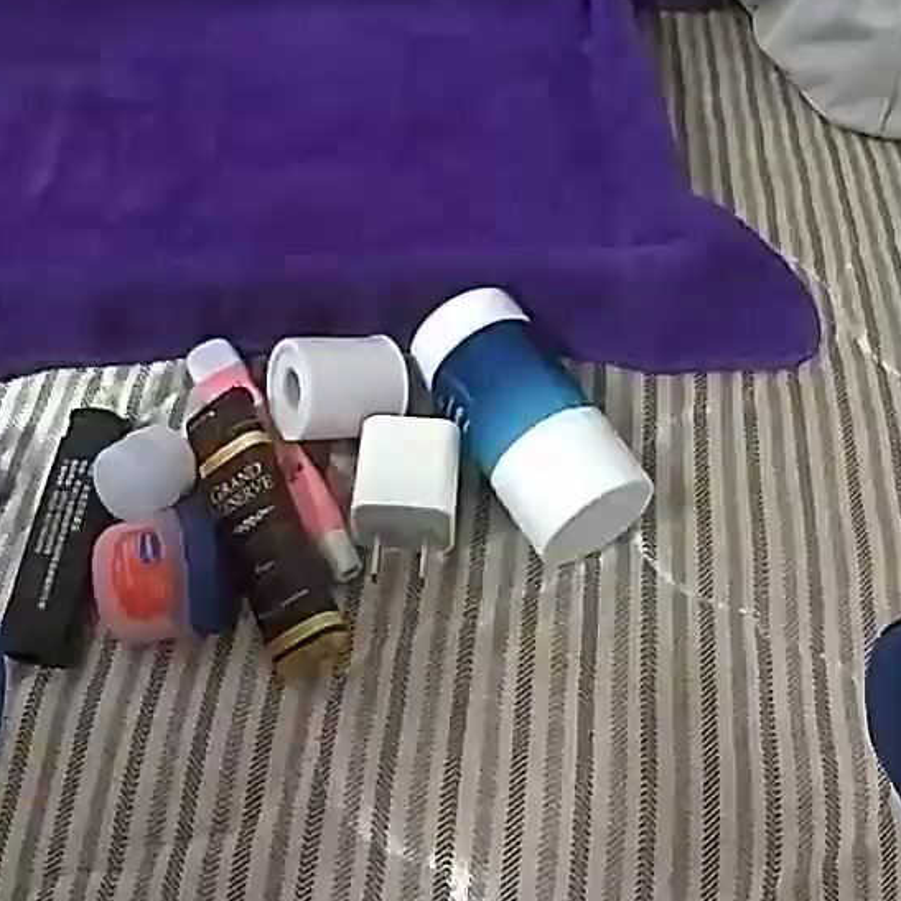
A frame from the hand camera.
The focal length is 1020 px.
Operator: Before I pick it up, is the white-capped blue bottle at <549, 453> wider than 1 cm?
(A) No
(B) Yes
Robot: (B) Yes
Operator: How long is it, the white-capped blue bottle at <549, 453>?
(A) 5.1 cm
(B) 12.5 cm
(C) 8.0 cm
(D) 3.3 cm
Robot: (C) 8.0 cm
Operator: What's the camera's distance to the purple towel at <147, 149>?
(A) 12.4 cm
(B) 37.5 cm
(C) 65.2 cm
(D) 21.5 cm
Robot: (B) 37.5 cm
